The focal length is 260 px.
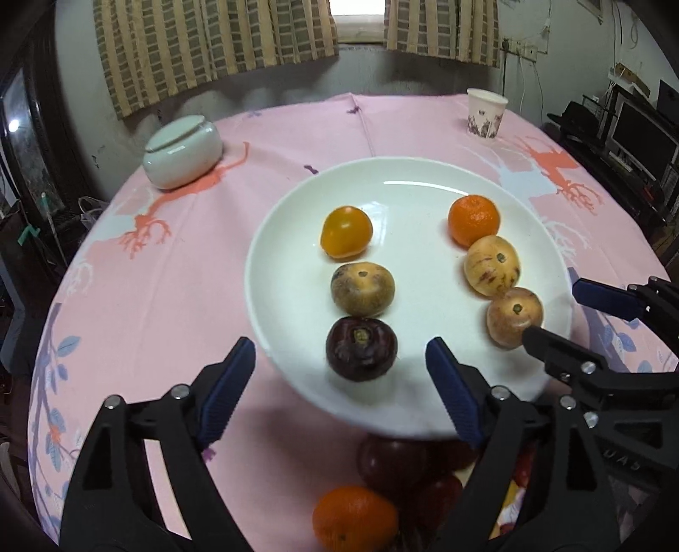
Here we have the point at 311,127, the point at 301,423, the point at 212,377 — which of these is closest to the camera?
the point at 212,377

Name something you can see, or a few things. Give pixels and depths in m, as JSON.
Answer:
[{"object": "white plate", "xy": [288, 237], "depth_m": 0.213}, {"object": "pink tablecloth", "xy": [169, 297], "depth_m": 0.203}, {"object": "dark purple fruit", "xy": [360, 348], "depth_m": 0.139}]

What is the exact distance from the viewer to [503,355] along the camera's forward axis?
148mm

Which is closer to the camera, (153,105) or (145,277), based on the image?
(145,277)

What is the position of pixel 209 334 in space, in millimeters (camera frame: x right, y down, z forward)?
(-101, 51, 180)

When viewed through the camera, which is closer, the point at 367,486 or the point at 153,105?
the point at 367,486

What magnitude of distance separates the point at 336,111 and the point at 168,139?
31.2 cm

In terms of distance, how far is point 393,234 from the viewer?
225 mm

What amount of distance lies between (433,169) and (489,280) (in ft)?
0.47

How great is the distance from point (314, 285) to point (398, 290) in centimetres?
6.3

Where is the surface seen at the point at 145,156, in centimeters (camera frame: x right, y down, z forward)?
(-30.3, -17.7, 29.5)

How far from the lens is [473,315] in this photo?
0.17m

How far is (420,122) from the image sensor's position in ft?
1.29

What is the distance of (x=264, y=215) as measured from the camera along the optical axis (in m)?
0.26

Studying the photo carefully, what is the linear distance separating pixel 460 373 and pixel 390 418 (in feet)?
0.18

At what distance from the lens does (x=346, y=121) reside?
1.316 feet

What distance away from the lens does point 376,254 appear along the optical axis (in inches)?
8.37

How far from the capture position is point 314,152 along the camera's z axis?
0.34 metres
